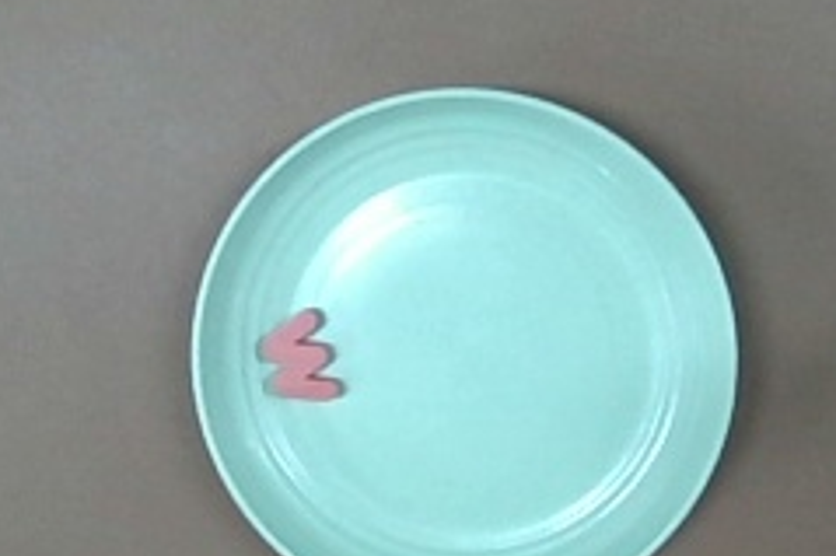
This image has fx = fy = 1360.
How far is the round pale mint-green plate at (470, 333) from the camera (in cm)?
50.4
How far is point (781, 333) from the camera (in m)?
0.512
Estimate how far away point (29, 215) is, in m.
0.528
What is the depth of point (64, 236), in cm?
52.8
